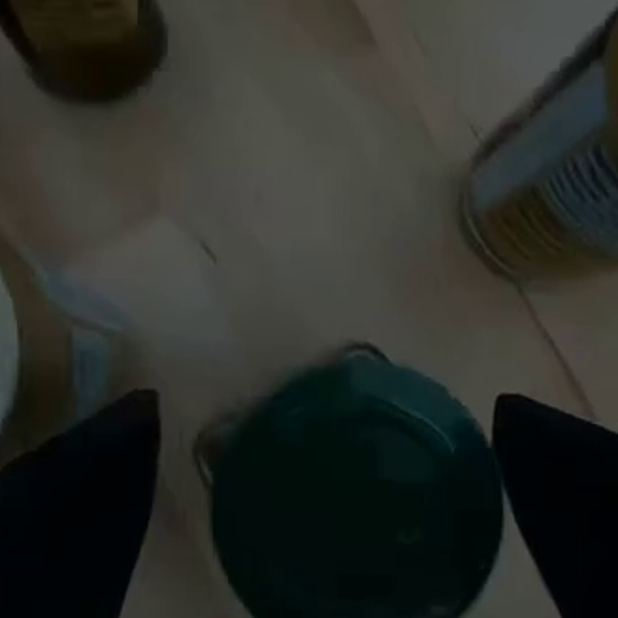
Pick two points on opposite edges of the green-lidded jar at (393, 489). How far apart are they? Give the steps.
Real size ≈ 4.4 cm
Endpoints: (230, 585), (482, 438)
Size in the image = √((482 - 230)² + (585 - 438)²) = 292 px
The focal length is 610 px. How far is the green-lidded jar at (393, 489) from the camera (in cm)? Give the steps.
Distance = focal length · real size / size in the image = 610 · 4.4 / 292 = 9.2 cm
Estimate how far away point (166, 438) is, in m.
0.193
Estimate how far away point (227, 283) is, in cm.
20.0
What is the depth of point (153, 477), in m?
0.101
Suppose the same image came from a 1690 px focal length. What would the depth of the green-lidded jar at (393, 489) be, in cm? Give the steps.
Distance = focal length · real size / size in the image = 1690 · 4.4 / 292 = 25.5 cm
